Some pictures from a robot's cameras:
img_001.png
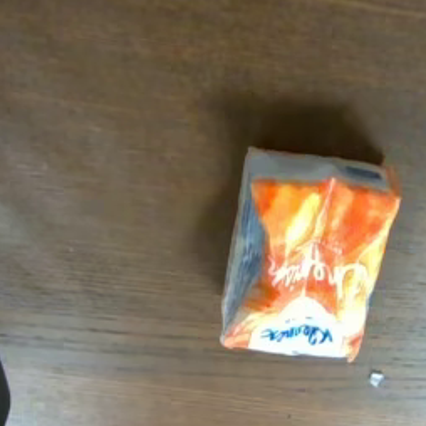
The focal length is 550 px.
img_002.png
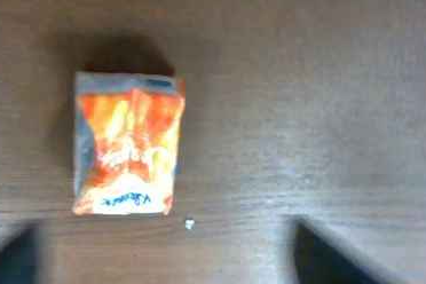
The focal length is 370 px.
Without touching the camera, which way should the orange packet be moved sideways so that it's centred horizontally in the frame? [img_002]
Right
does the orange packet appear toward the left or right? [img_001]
Right
